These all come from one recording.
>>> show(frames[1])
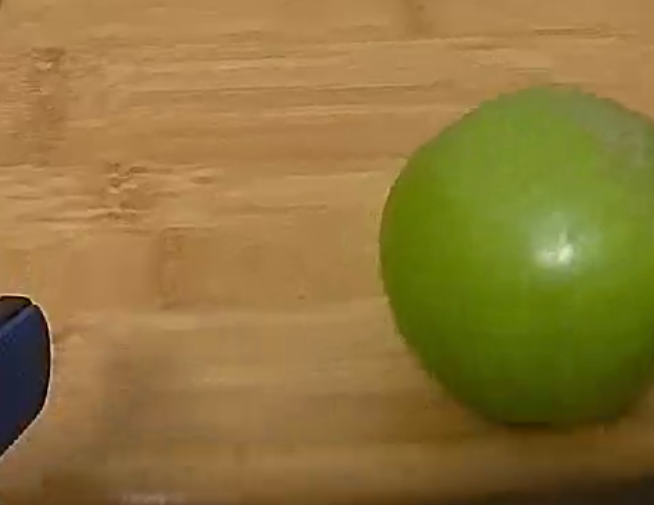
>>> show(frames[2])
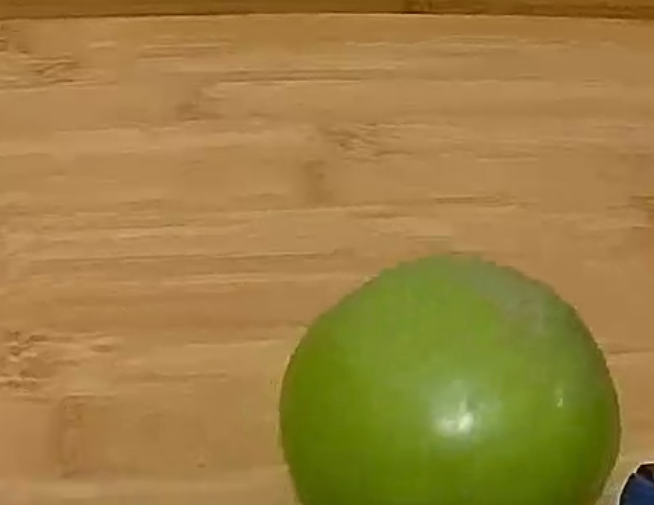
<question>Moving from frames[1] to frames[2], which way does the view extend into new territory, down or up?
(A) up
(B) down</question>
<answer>(A) up</answer>
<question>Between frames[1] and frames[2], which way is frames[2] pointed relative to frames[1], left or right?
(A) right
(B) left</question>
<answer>(A) right</answer>
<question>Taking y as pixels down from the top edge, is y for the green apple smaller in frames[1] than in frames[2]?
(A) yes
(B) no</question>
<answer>(A) yes</answer>
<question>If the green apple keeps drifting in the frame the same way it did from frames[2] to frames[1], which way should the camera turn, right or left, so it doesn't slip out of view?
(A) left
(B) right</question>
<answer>(B) right</answer>
